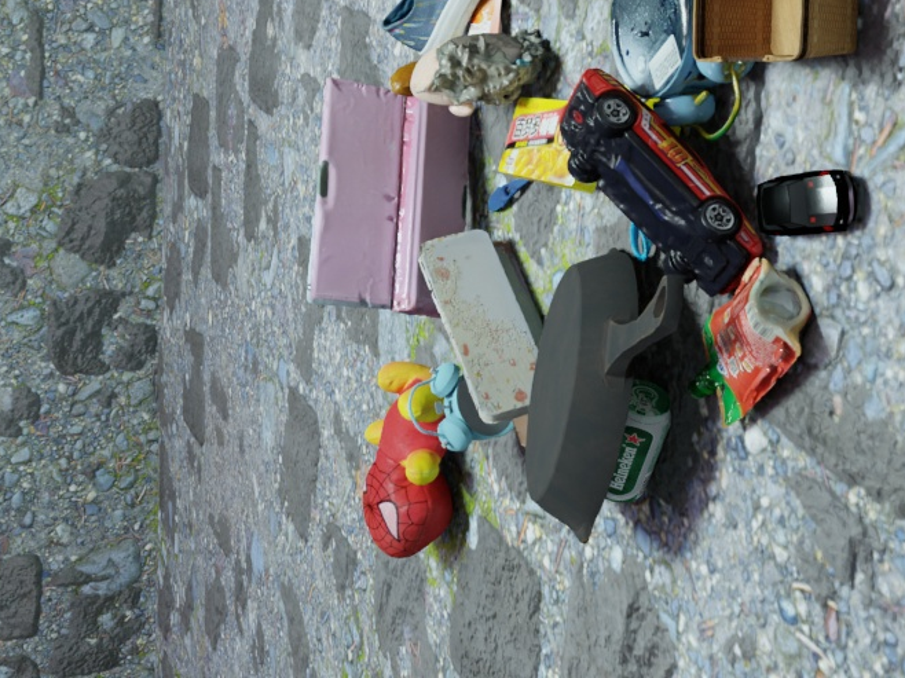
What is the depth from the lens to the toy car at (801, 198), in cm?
84.3
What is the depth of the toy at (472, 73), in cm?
120.5
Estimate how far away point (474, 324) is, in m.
1.18
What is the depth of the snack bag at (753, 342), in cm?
91.5
